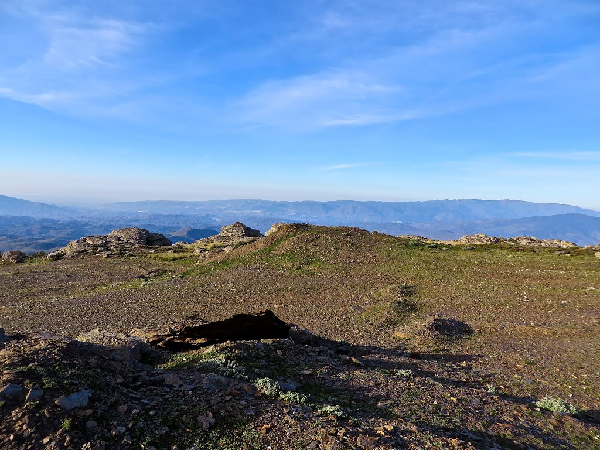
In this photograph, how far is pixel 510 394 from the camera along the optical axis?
897cm

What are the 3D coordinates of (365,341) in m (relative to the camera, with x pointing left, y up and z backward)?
(-2.88, -5.10, -13.99)

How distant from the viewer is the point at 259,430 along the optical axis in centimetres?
553

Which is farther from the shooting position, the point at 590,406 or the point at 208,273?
the point at 208,273

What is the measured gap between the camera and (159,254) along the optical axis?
132ft

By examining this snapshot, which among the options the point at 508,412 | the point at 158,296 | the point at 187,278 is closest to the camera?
the point at 508,412

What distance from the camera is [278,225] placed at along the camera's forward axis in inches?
1400

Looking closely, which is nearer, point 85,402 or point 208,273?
point 85,402

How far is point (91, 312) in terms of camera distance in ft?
61.1

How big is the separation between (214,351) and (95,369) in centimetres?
303

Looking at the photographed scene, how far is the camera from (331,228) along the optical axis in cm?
3472

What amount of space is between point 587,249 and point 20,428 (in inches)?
1936

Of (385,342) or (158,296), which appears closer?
(385,342)

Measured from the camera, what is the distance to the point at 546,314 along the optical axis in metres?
16.2

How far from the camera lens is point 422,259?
2805cm

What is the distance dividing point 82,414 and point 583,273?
30.8 metres

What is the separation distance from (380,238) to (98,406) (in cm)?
3052

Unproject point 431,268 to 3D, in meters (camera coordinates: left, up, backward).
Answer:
(-10.51, -3.44, -25.64)

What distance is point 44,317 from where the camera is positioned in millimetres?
17609

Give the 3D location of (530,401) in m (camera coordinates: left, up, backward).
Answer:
(-6.13, -4.68, -8.52)

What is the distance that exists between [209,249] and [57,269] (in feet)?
51.1

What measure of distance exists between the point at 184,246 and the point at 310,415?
44.7 m

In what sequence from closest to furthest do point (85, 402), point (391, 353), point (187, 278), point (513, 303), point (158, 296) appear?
point (85, 402), point (391, 353), point (513, 303), point (158, 296), point (187, 278)
